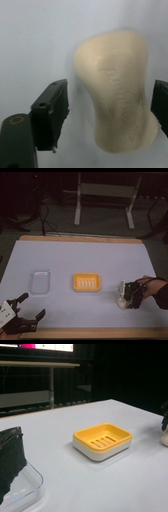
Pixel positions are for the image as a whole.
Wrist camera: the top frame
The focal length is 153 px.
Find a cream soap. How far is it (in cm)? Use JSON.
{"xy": [118, 94], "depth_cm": 10.5}
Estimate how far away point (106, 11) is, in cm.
11.8
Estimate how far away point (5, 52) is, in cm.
12.6
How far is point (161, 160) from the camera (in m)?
0.16
